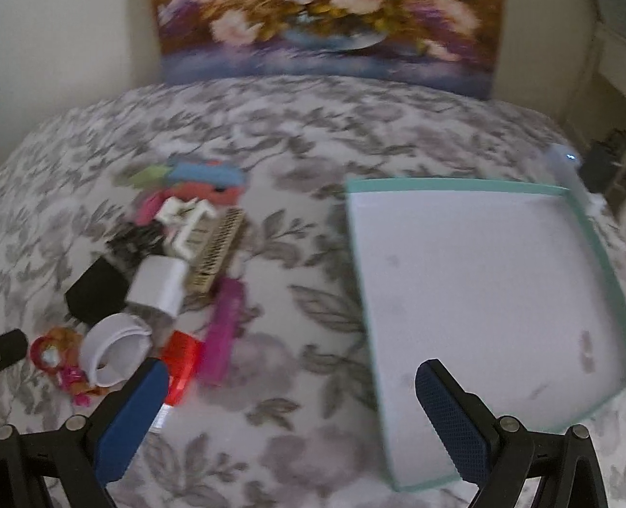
[request] From this vantage point, how far off is the spot at (503,164)? Tell me briefly.
[reply] The spot at (503,164) is at a depth of 31.3 centimetres.
[request] From this vantage point, how far off is the spot at (503,81)? Tell me briefly.
[reply] The spot at (503,81) is at a depth of 43.2 centimetres.
[request] From this vantage point, how far off is the spot at (471,137)? Tell me briefly.
[reply] The spot at (471,137) is at a depth of 34.0 centimetres.
[request] From this vantage point, how far off is the spot at (408,376)? Tell me briefly.
[reply] The spot at (408,376) is at a depth of 18.3 centimetres.
[request] From this vantage point, how far off is the spot at (213,348)? Tell me briefly.
[reply] The spot at (213,348) is at a depth of 18.8 centimetres.
[request] From this vantage point, how far off is the spot at (341,391)? Tell me briefly.
[reply] The spot at (341,391) is at a depth of 18.1 centimetres.
[request] For the log: distance between the spot at (408,376) and the spot at (503,81)? Tell me briefly.
[reply] From the spot at (408,376) to the spot at (503,81) it is 59.6 centimetres.
